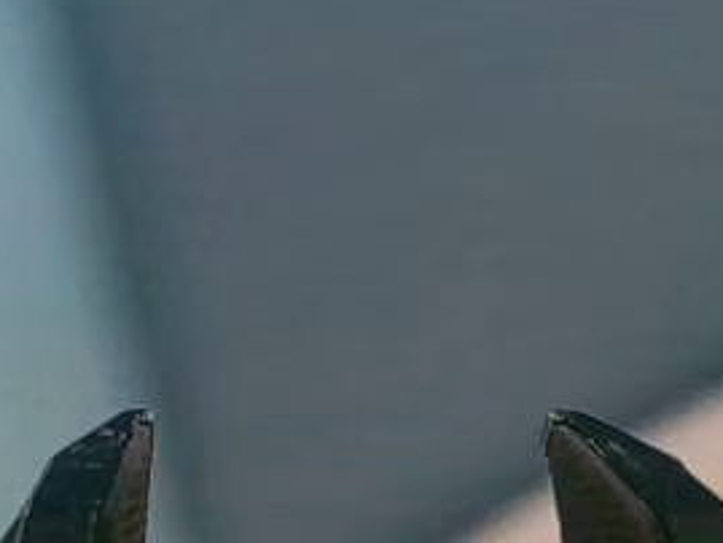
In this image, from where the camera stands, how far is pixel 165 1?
314 mm

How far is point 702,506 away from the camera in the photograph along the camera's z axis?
89mm

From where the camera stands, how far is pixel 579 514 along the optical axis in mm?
103

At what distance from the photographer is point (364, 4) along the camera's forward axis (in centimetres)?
35.1

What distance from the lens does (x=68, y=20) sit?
0.317 meters

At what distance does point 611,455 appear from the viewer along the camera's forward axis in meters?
0.098

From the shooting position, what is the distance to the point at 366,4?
0.352 m
